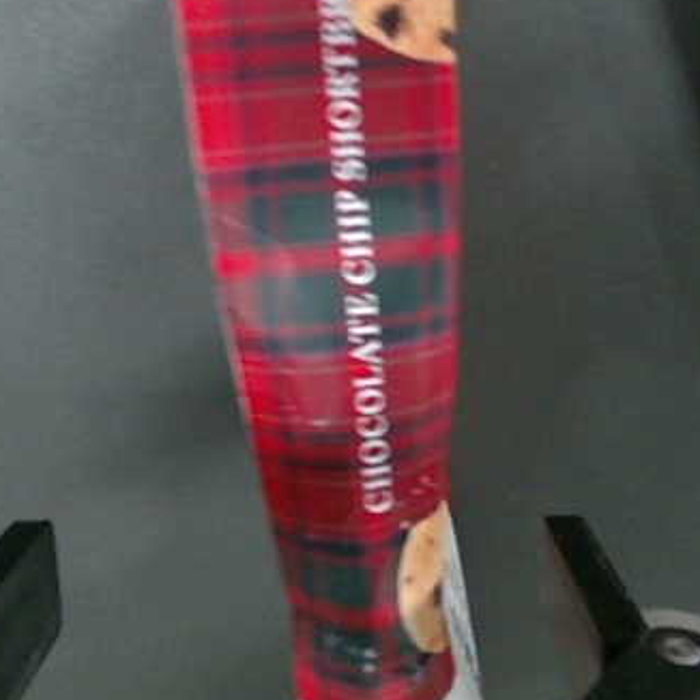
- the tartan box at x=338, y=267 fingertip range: 7.2 cm
